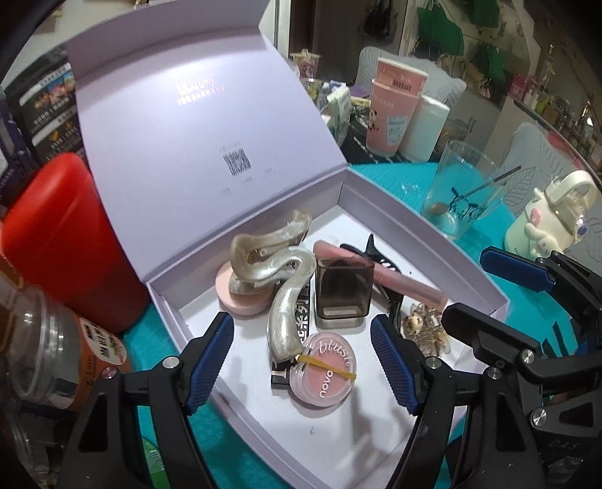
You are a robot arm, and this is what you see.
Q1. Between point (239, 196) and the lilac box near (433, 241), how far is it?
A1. 18.0 centimeters

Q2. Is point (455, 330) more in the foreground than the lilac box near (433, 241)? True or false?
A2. true

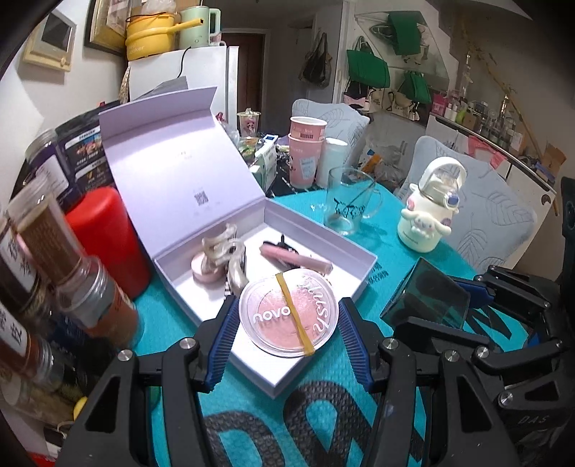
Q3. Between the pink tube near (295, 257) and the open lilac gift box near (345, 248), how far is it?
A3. 7.9 centimeters

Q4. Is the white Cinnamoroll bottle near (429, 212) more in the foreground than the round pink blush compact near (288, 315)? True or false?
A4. false

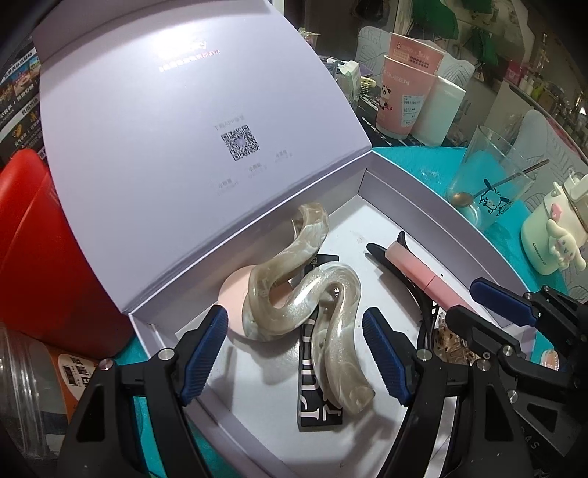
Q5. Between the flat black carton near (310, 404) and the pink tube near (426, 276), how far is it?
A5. 11.2 centimeters

